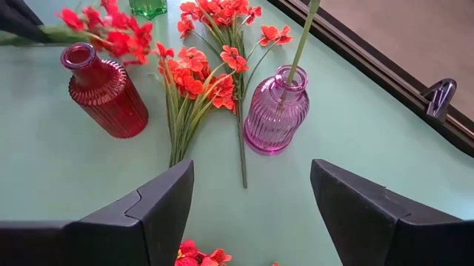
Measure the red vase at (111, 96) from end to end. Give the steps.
Real size ≈ 12.4 cm
Edge pixels: (64, 51), (143, 127)
Apparent size = √((143 − 64)² + (127 − 51)²) = 110 px
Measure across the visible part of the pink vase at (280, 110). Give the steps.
Real size ≈ 5.8 cm
Edge pixels: (253, 94), (301, 123)
Apparent size = √((301 − 253)² + (123 − 94)²) = 56 px
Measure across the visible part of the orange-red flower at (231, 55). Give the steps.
Real size ≈ 4.3 cm
Edge pixels: (223, 47), (245, 70)
Apparent size = √((245 − 223)² + (70 − 47)²) = 32 px
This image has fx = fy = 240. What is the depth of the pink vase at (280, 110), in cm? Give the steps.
Depth = focal length × real size ÷ apparent size = 240 × 5.8 ÷ 56 = 24.9 cm
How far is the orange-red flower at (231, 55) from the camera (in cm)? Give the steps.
Depth = focal length × real size ÷ apparent size = 240 × 4.3 ÷ 32 = 32.2 cm
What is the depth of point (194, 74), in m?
0.315
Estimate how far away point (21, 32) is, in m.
0.303
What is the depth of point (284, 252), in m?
0.272
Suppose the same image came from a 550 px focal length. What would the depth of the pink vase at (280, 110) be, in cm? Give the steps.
Depth = focal length × real size ÷ apparent size = 550 × 5.8 ÷ 56 = 57.0 cm
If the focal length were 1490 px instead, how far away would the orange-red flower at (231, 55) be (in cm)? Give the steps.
Depth = focal length × real size ÷ apparent size = 1490 × 4.3 ÷ 32 = 200.2 cm
